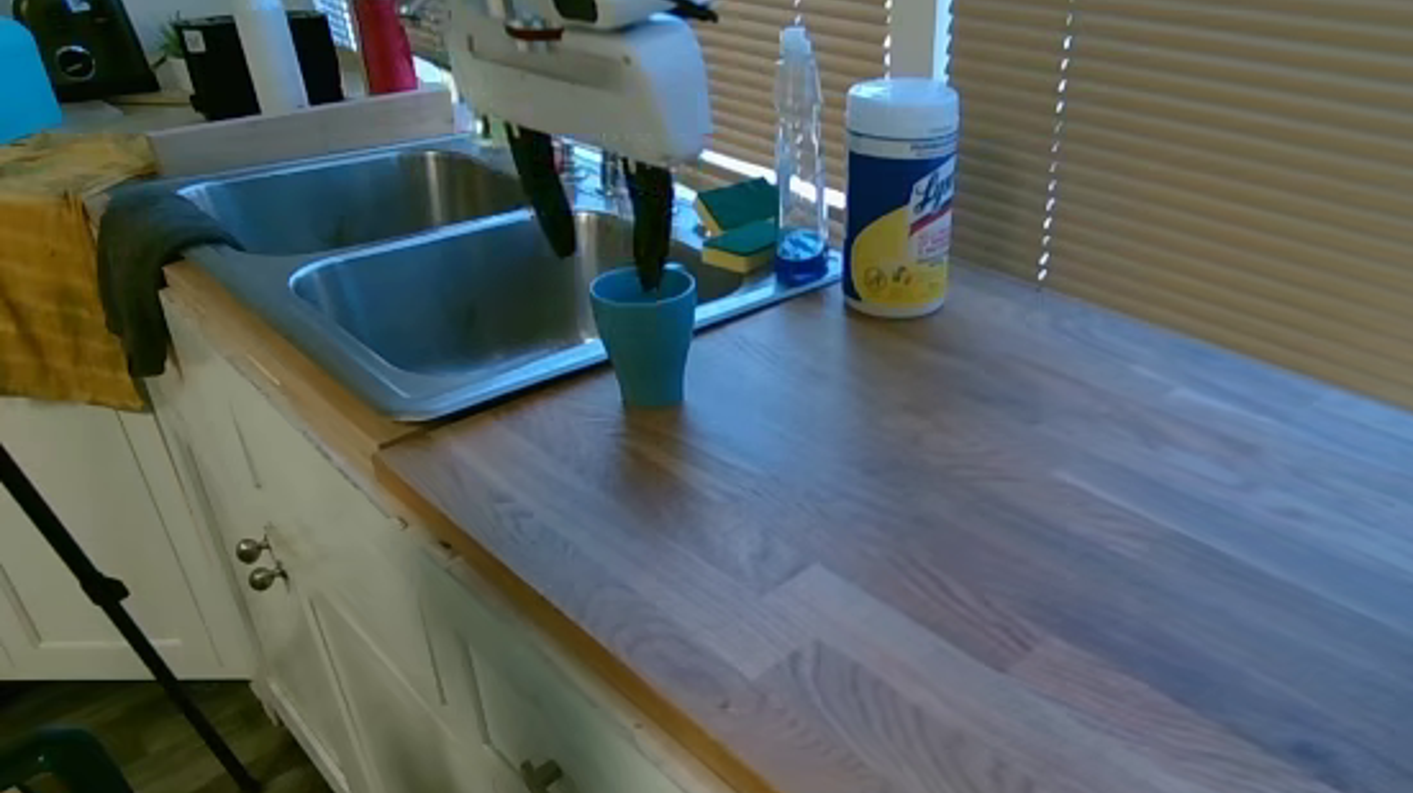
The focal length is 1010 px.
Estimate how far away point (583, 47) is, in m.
0.563
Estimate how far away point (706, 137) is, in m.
0.580
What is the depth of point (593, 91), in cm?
58.0
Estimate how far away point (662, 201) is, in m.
0.631
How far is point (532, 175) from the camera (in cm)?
67.5
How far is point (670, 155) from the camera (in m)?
0.570
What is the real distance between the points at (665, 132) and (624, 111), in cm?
3.4
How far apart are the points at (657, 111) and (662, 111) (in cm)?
0.3
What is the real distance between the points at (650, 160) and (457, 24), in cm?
15.6
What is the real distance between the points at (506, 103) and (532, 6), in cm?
10.6
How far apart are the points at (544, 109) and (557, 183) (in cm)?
7.2
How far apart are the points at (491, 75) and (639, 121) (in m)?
0.132
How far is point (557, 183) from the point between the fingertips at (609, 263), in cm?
6.2
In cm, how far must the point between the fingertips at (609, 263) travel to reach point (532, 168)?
7.8
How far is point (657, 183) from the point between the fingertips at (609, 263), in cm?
9.2
